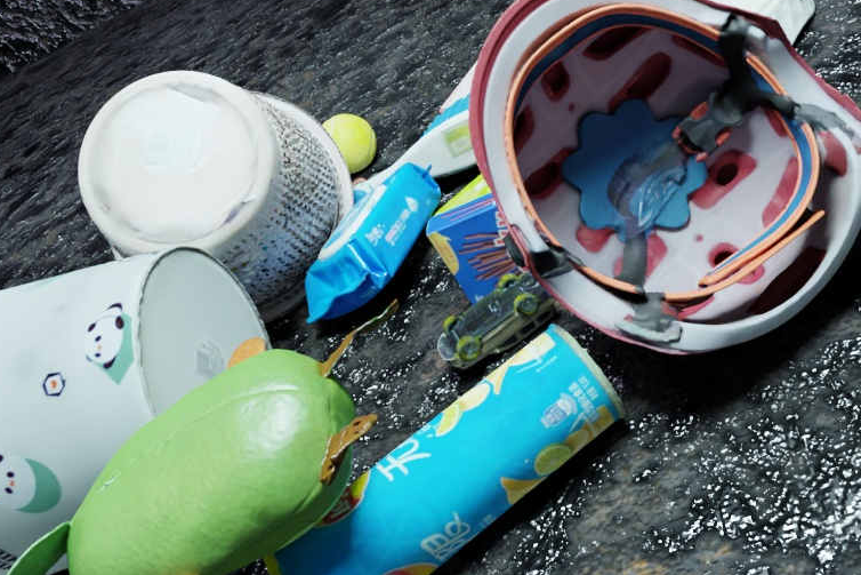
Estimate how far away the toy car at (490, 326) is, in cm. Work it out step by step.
Endpoints: (443, 359), (542, 286)
Actual span ≈ 8.8 cm
Span in the image = √((542 − 443)² + (359 − 286)²) = 123 px
Focal length ≈ 1050 px
Depth = focal length × actual span / span in the image = 1050 × 8.8 / 123 = 75.1 cm
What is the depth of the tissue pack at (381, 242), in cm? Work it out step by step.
Endpoints: (420, 166), (311, 322)
Actual span ≈ 16.5 cm
Span in the image = √((420 − 311)² + (322 − 166)²) = 190 px
Depth = focal length × actual span / span in the image = 1050 × 16.5 / 190 = 91.2 cm
